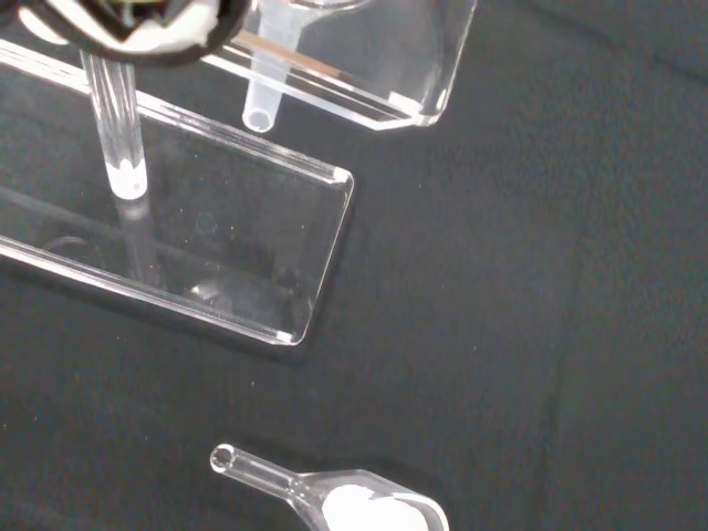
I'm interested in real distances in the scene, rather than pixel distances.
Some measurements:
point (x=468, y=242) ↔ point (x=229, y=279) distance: 13 centimetres.
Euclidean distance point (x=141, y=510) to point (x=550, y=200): 26 centimetres.
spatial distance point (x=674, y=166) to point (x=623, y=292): 9 centimetres.
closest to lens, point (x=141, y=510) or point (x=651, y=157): Point (x=141, y=510).
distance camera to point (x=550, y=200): 38 centimetres.
